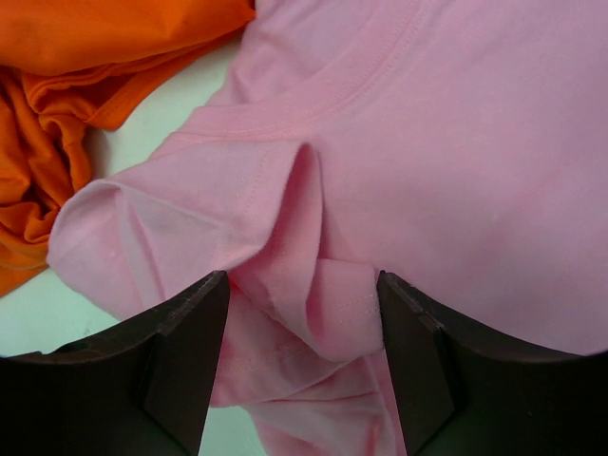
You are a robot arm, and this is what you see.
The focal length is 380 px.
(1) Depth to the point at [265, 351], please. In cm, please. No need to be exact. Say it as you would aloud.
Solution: sixteen centimetres
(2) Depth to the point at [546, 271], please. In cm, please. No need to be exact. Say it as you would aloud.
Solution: fifteen centimetres
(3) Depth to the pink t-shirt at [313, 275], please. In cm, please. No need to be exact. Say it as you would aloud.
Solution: sixteen centimetres
